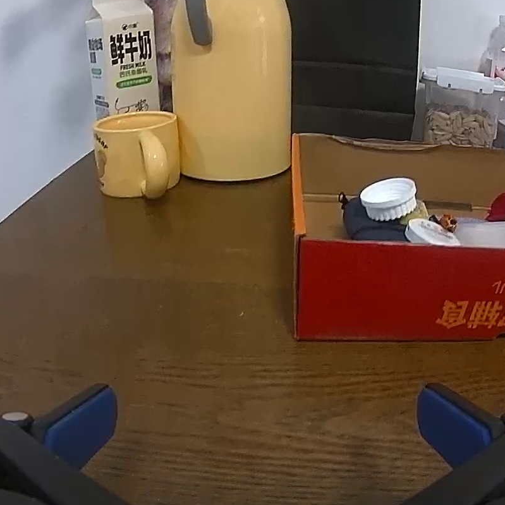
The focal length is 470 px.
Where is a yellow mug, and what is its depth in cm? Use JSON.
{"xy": [136, 152], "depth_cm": 45.7}
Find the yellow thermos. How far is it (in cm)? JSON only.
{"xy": [230, 70], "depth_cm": 46.3}
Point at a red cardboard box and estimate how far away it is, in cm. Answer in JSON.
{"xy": [492, 291], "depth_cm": 25.9}
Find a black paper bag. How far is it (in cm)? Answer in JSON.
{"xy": [352, 33], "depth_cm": 55.7}
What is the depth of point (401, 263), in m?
0.251
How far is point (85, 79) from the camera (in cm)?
72.4
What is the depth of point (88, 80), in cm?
72.4
